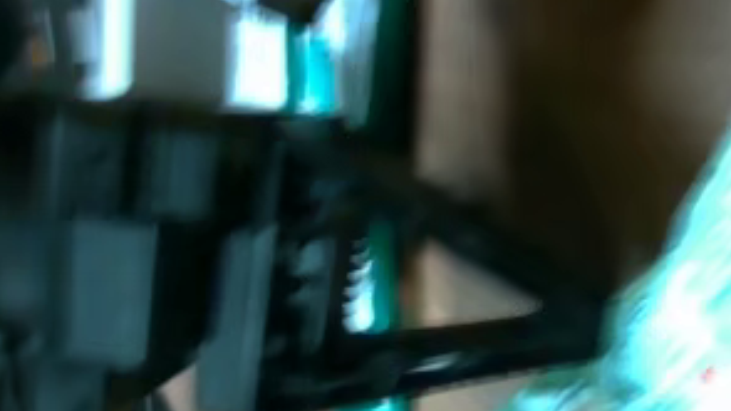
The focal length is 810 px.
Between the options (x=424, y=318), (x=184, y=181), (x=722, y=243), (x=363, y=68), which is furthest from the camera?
(x=424, y=318)

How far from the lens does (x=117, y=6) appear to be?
160 millimetres

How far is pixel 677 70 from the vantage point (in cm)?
15.1

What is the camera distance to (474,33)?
211 millimetres

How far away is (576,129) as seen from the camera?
0.18 m

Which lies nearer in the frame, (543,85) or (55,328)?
(55,328)

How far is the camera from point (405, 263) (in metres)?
0.27

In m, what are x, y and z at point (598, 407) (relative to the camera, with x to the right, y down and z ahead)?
(0.046, 0.040, 0.152)

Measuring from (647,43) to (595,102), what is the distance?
0.02 meters

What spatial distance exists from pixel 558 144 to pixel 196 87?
81 mm

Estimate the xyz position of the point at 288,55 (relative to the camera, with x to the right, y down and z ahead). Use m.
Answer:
(-0.023, -0.048, 0.267)

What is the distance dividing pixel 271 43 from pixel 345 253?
12.7cm

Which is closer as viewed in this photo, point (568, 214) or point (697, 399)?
point (697, 399)

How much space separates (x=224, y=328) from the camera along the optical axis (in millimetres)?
163

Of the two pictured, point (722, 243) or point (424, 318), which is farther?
point (424, 318)

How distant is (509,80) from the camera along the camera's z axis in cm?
20.1

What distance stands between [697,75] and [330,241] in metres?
0.08

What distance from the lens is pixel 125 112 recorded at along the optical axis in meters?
0.15

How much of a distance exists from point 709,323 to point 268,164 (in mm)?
85

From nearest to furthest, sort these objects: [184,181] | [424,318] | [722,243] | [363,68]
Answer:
[722,243] < [184,181] < [363,68] < [424,318]

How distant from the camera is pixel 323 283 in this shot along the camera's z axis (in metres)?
0.17

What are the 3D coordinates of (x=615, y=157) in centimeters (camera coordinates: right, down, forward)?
(5.4, -1.0, 16.9)

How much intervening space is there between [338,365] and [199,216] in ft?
0.15
